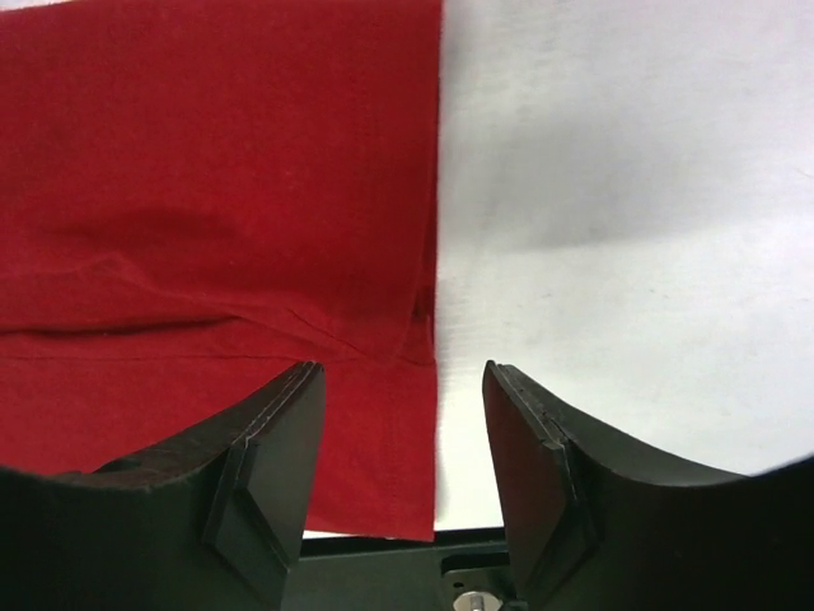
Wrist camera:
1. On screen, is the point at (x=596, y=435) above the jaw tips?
No
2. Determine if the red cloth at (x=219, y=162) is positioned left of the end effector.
Yes
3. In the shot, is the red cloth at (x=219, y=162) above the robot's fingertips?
Yes
